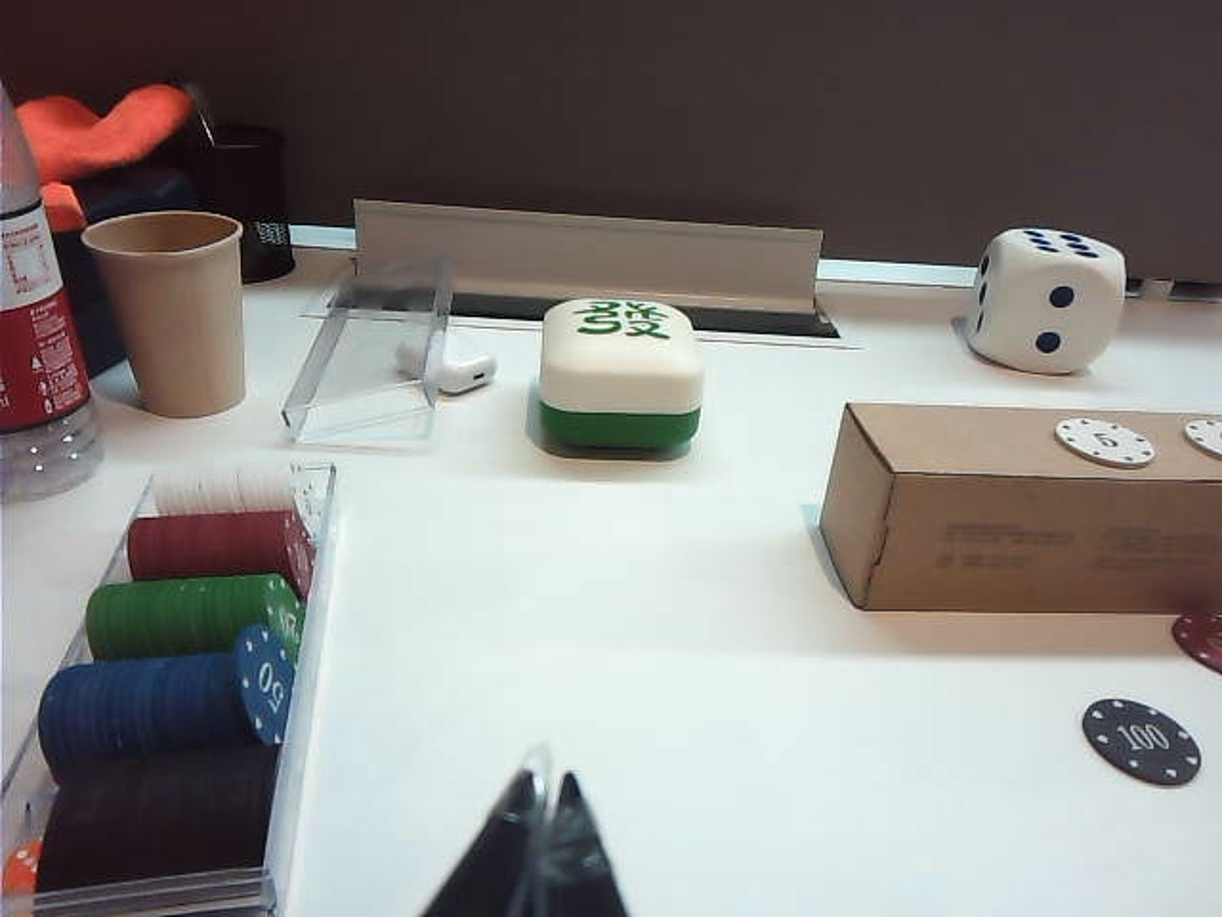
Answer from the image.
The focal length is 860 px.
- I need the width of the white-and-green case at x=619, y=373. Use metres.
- roughly 0.084 m
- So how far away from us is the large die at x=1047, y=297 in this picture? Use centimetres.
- roughly 58.1 cm
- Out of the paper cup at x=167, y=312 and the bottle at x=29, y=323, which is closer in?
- the bottle
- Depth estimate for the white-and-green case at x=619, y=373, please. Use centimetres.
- roughly 43.6 cm
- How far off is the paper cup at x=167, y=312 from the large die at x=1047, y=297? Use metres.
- roughly 0.531 m
